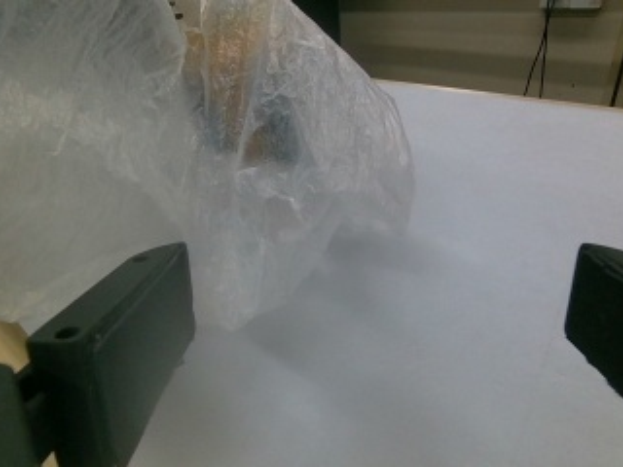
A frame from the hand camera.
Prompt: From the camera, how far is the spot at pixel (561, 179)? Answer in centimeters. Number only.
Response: 33.0

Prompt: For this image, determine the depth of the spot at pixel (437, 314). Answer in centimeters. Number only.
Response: 24.0

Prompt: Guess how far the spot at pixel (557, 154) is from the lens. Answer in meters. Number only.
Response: 0.364

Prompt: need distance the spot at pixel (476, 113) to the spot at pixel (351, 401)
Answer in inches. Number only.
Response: 14.7

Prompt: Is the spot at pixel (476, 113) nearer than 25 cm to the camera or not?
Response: No.

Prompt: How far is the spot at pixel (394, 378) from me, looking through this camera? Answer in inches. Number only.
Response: 8.2

